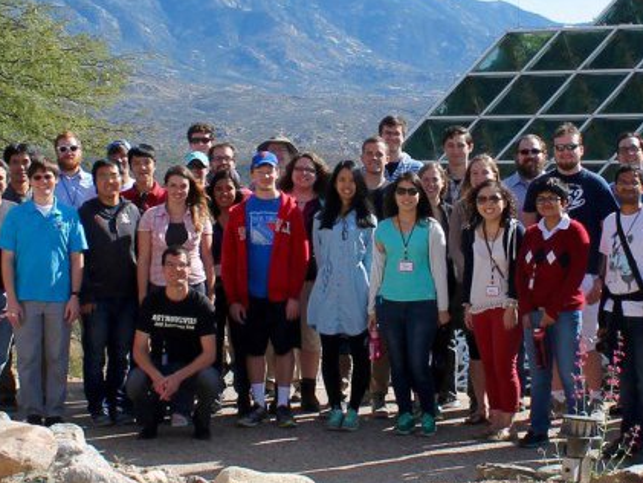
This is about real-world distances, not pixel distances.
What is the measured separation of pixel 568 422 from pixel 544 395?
161cm

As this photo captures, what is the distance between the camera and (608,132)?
23214mm

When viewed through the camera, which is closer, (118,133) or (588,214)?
(588,214)

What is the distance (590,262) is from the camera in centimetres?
1024

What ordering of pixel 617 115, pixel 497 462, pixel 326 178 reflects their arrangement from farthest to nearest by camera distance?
1. pixel 617 115
2. pixel 326 178
3. pixel 497 462

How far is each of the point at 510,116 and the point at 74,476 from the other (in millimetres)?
17829

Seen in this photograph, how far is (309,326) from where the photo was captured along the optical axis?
1115 centimetres

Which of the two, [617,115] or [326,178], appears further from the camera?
[617,115]

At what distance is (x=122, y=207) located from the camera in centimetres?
1116

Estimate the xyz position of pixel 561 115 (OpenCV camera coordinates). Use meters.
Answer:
(3.85, -2.02, 23.61)

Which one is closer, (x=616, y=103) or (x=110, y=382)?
(x=110, y=382)

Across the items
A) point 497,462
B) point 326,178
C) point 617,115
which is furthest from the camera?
point 617,115

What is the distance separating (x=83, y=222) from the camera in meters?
11.1

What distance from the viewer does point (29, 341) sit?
422 inches

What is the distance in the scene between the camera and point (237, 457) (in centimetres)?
981

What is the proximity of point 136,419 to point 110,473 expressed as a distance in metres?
3.75

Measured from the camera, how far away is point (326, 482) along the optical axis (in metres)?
9.11

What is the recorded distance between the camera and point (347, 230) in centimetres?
1097

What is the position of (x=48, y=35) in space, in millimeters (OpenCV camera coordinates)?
(-4008, -3015, 21838)

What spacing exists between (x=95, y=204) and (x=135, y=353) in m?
1.30

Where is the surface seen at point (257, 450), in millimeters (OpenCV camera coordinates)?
(-437, 1423, 10116)

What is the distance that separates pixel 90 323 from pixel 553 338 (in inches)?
135

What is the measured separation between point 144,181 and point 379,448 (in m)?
2.88
